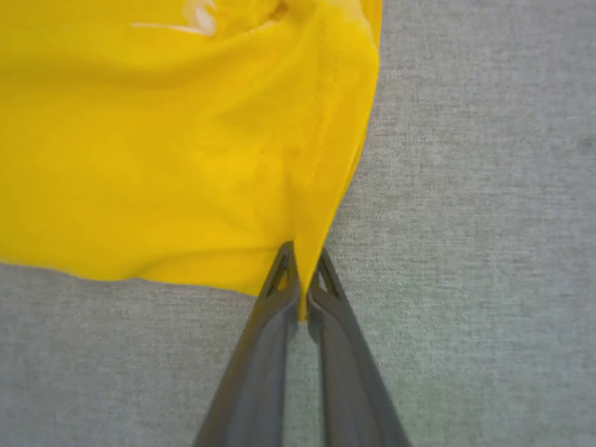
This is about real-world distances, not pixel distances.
### Pixel <465, 399> is how far from pixel <23, 61>?
7.2 inches

### What distance separates pixel <13, 227> from the camera?
3.9 inches

### 9.4 inches — is pixel <465, 399> closer than that to the camera?
Yes

### Pixel <419, 314> is less than 8 inches from camera, true?
Yes

